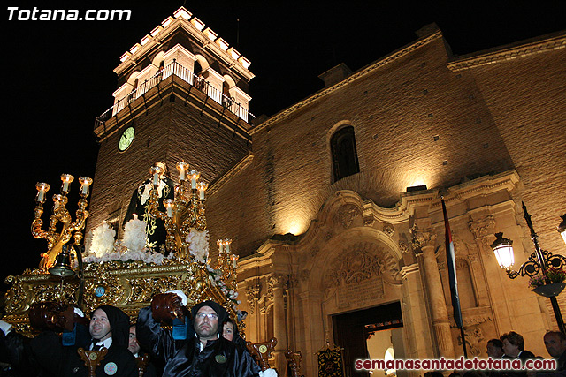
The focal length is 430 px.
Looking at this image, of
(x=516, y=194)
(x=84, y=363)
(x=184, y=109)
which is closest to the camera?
(x=84, y=363)

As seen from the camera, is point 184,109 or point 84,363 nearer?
point 84,363

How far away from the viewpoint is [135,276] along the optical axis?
5.79 m

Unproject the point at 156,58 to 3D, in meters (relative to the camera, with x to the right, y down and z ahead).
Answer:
(-7.09, -7.26, 24.17)

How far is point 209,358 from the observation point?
3.38 meters

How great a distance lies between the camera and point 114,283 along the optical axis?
19.0 ft

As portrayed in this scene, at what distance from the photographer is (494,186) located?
10.2 m

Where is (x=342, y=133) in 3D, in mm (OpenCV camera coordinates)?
(2107, -1935, 15266)

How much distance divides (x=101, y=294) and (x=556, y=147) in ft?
34.4

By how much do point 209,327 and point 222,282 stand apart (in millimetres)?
3902

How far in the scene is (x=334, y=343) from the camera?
1241cm

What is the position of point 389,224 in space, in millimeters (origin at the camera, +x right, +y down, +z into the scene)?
(2900, 987, 11773)

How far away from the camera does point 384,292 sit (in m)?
11.6

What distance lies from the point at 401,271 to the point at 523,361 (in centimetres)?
608

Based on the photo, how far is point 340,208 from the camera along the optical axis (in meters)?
12.9

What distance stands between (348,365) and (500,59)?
9.65 meters

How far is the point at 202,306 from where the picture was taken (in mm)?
3514

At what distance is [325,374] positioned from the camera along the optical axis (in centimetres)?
1021

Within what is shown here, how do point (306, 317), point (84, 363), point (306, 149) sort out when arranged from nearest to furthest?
point (84, 363), point (306, 317), point (306, 149)

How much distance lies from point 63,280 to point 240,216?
1061 cm

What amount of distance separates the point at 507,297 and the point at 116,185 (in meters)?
18.0

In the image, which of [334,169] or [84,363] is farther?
[334,169]

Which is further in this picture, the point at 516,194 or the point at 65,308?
the point at 516,194
